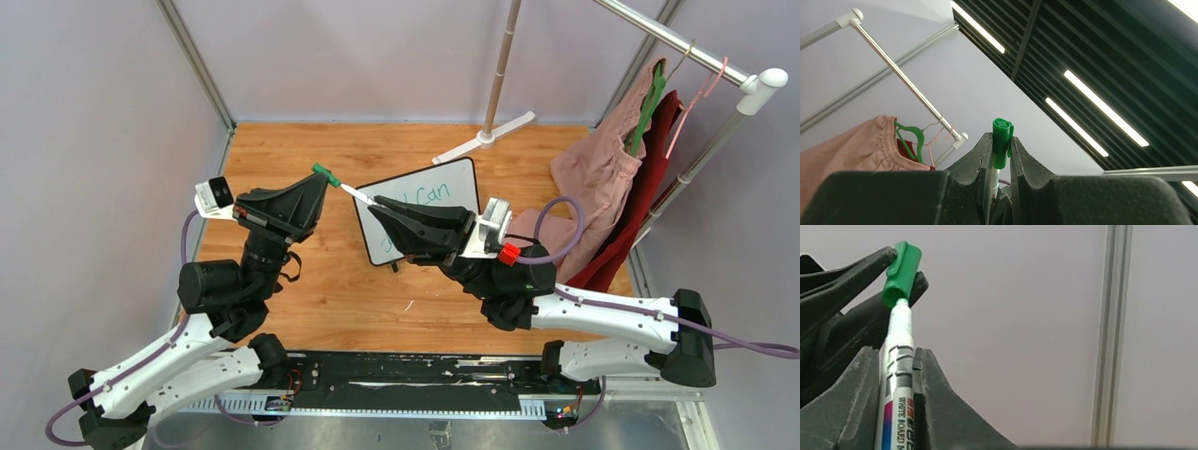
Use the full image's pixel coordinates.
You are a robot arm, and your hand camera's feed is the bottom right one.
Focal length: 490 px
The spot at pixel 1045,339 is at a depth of 88.4 cm.
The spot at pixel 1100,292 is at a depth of 92.5 cm.
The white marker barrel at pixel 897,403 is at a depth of 11.1 cm.
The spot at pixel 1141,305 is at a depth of 90.2 cm.
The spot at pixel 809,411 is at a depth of 9.2 cm.
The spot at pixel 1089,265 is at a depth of 90.1 cm.
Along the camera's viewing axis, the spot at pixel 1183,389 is 85.1 cm out.
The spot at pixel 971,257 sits 78.4 cm from the camera.
